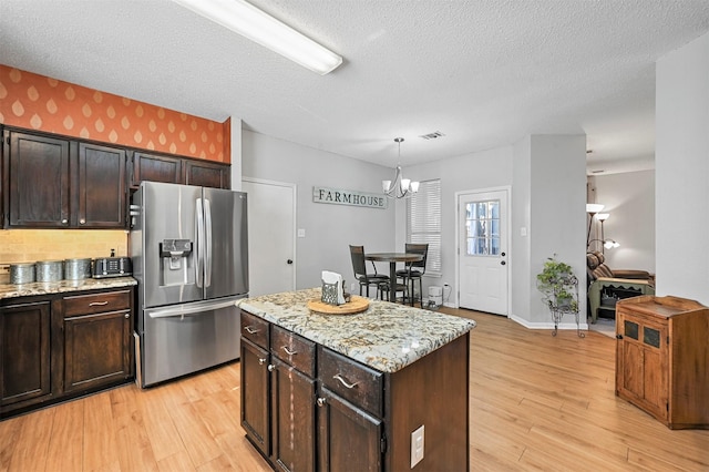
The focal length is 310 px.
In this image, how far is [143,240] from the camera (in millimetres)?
2635

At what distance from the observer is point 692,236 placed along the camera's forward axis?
2240 mm

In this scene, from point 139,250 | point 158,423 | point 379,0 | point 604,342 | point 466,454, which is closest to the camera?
point 466,454

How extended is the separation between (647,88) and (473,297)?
136 inches

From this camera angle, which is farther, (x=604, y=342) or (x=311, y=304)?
(x=604, y=342)

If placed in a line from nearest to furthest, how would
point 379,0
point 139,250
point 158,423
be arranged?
point 379,0, point 158,423, point 139,250

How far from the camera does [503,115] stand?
359 centimetres

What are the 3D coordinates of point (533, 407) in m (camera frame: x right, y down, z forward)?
(1.35, 1.29, 2.35)

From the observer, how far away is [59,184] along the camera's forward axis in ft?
8.64

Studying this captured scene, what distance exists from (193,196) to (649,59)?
3985mm

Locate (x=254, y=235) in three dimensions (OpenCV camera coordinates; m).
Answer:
(-1.31, -0.01, 4.07)

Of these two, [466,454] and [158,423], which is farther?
[158,423]

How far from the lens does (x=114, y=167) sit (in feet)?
9.50

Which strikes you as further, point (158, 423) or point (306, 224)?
point (306, 224)

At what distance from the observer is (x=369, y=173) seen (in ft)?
19.0

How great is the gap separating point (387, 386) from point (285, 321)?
2.14 feet

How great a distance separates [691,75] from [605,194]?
5823 millimetres

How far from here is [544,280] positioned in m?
4.12

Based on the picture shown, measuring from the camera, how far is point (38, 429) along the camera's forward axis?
6.98ft

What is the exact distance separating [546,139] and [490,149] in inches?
32.9

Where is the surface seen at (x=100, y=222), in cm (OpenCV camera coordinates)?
(-231, -13, 283)

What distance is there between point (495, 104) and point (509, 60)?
0.90 metres

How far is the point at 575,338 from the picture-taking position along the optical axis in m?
3.88
